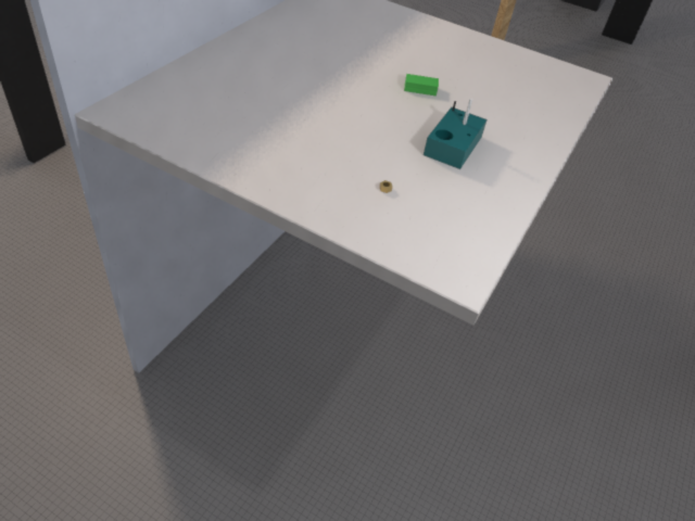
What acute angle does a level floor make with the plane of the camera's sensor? 44°.
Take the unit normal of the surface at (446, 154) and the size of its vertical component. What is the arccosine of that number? 90°.
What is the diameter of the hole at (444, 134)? 32mm.
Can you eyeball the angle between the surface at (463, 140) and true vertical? 89°.
